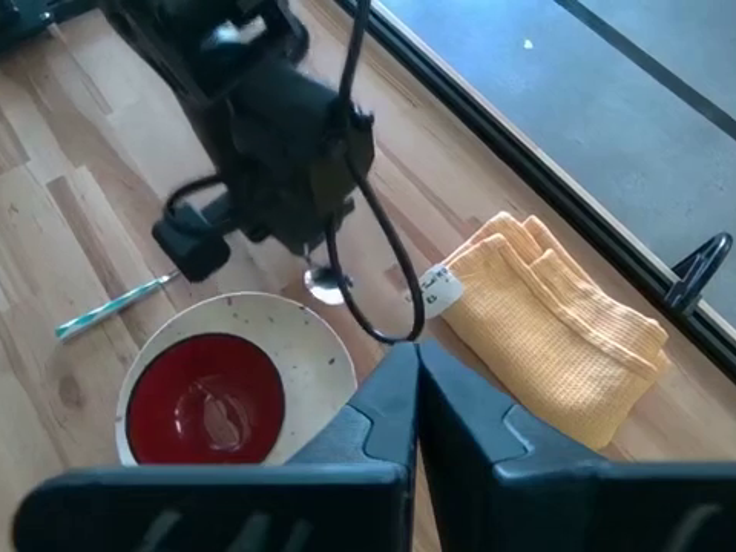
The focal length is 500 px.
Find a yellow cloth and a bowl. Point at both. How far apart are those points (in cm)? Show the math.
Yellow cloth: at (569, 347), depth ≈ 42.6 cm
Bowl: at (238, 382), depth ≈ 39.8 cm
Gap in the image plane ≈ 27.6 cm
Depth gap = 42.6 - 39.8 = 2.8 cm
Total distance = sqrt(gap in the image plane^2 + depth gap^2) = sqrt(27.6^2 + 2.8^2) = 27.7 cm
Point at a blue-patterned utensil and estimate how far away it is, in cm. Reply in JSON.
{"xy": [85, 321], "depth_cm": 45.6}
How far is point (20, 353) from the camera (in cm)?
44.7
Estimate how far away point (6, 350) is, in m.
0.45
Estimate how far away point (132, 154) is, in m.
0.54
